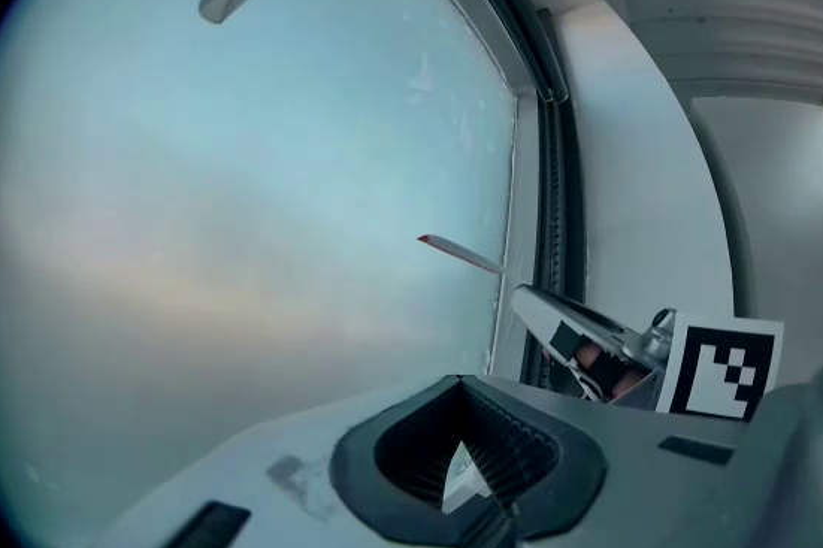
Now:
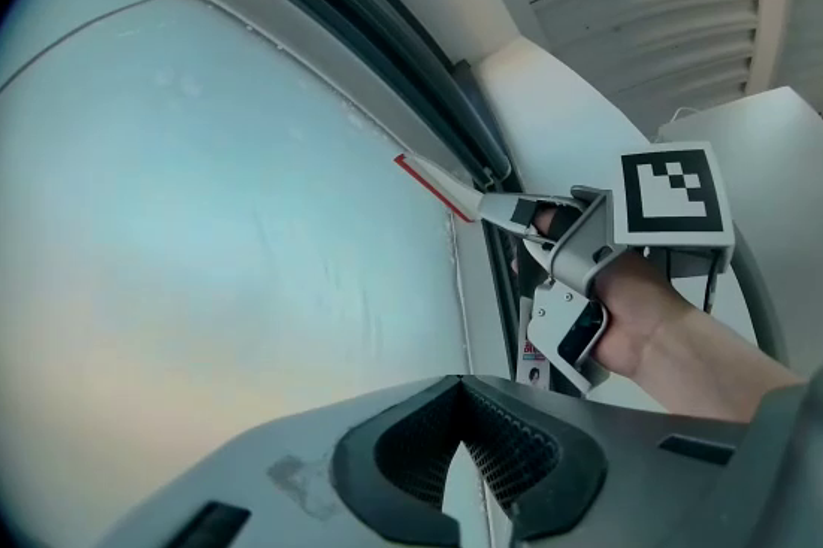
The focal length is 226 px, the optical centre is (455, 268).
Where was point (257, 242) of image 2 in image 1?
[426, 64]
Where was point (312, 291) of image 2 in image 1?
[446, 100]
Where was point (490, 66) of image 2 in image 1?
[569, 20]
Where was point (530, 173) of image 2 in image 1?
[584, 108]
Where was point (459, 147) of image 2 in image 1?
[534, 66]
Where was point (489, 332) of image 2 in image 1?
[528, 189]
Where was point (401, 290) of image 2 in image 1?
[482, 133]
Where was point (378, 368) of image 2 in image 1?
[466, 158]
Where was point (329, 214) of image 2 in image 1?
[455, 72]
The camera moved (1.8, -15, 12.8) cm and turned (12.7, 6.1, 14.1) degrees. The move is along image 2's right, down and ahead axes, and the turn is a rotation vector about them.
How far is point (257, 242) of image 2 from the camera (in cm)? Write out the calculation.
Match in image 1: (426, 64)
Lens distortion: too large to triangulate
Depth by eye ~ 11.6 cm
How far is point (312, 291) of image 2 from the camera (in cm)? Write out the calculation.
Match in image 1: (446, 100)
Lens distortion: too large to triangulate
Depth by eye ~ 14.0 cm
